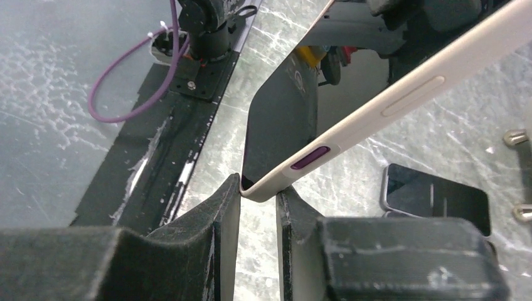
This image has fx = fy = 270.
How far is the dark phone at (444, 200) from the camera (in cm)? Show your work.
Real size: about 15.0 cm
Edges: (382, 184), (489, 212)
Size in the image = sqrt((489 - 382)^2 + (212 - 184)^2) = 111 px
Depth = focal length * real size / size in the image = 270 * 15.0 / 111 = 36.5 cm
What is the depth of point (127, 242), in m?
0.038
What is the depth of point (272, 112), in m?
0.134
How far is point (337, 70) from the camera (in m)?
0.099
